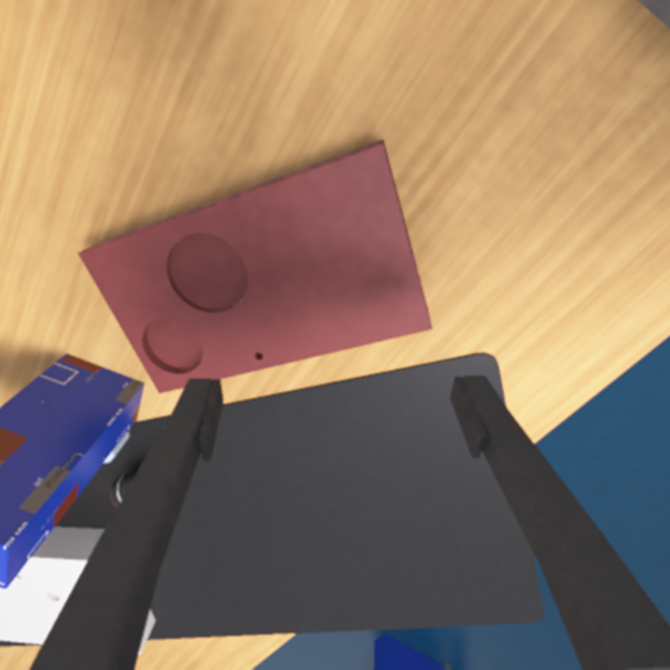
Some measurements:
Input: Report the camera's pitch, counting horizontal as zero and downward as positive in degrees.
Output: 62
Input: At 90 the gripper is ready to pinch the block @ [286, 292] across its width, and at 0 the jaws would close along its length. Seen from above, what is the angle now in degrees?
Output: 19
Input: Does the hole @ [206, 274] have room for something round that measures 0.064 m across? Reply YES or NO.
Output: NO
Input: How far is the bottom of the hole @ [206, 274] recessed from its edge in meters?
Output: 0.004
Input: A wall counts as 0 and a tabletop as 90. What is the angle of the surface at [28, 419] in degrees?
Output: 0
